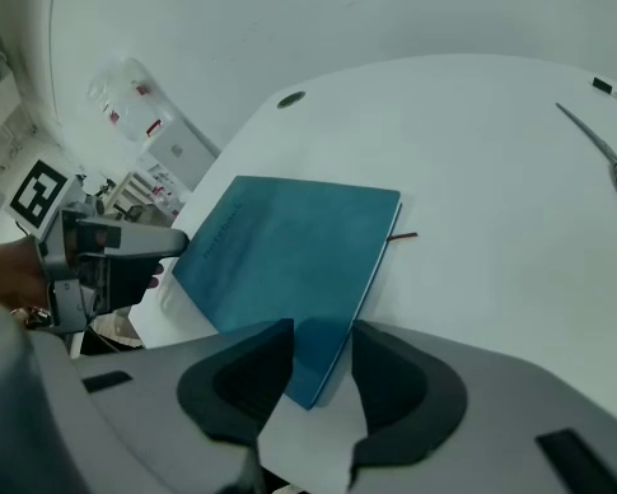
Seen from the camera, the spot at pixel (346, 139) lies at a depth of 20.4 cm.
Along the camera's viewing axis, the notebook at (288, 241) is 15.1 cm out.
Of the spot at pixel (416, 301) and the spot at pixel (200, 157), the more distant from the viewpoint is the spot at pixel (200, 157).
In camera coordinates, the spot at pixel (243, 246) has a depth of 17.0 cm.
